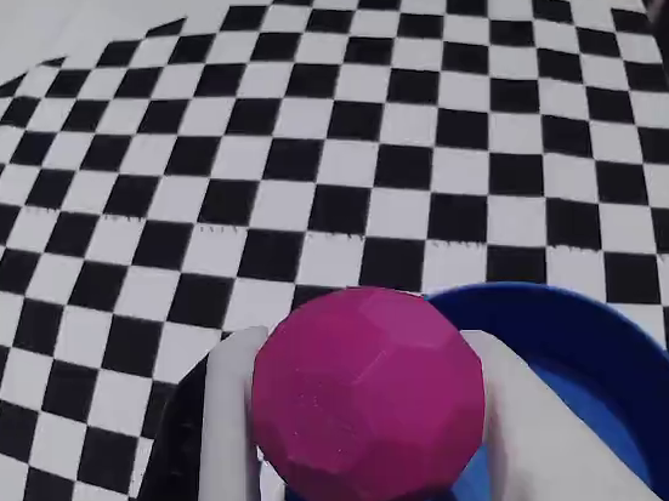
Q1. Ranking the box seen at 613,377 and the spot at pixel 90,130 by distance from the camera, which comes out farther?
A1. The spot at pixel 90,130

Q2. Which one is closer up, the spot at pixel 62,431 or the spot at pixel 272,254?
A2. The spot at pixel 62,431

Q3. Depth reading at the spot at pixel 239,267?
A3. 22.1 cm

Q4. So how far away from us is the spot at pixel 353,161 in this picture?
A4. 24.0 cm

